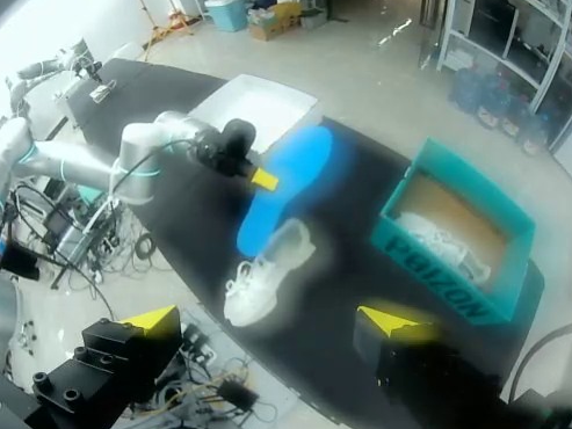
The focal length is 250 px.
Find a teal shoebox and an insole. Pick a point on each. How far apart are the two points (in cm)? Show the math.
Teal shoebox: pixel (442, 189), depth ~ 59.0 cm
Insole: pixel (299, 155), depth ~ 39.5 cm
Gap in the image plane ~ 46.0 cm
Depth gap = 59.0 - 39.5 = 19.5 cm
Straight-line distance = sqrt(gap in the image plane**2 + depth gap**2) = sqrt(46.0**2 + 19.5**2) = 50.0 cm
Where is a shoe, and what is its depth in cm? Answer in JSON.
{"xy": [251, 299], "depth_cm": 51.8}
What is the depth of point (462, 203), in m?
0.560
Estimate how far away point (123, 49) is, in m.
3.086
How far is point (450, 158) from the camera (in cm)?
48.7
